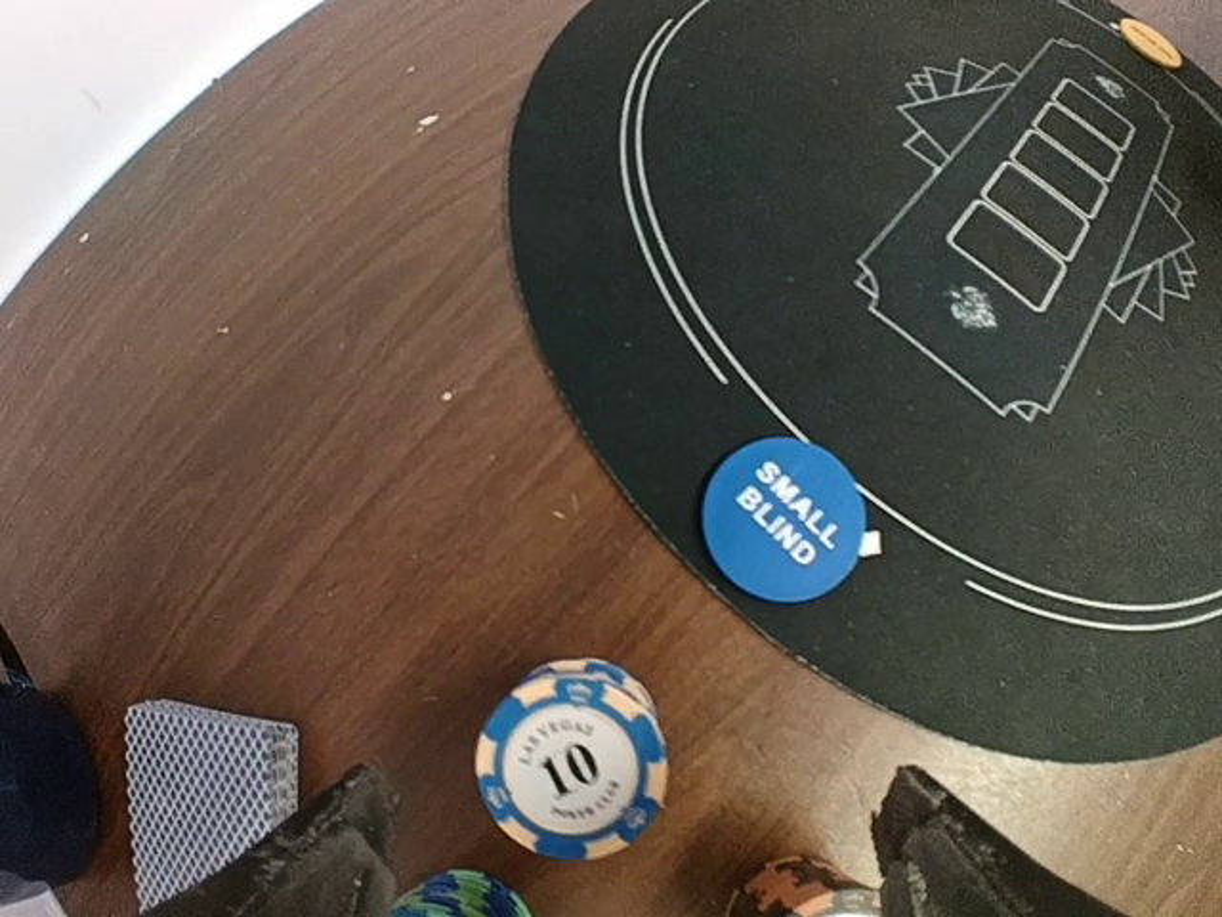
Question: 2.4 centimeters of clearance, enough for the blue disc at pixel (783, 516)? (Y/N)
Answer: N

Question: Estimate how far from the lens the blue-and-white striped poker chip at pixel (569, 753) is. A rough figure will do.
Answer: 12 centimeters

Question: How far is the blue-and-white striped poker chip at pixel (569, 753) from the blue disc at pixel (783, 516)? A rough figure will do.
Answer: 9 centimeters

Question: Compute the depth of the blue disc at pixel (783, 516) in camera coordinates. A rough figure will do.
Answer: 18 centimeters

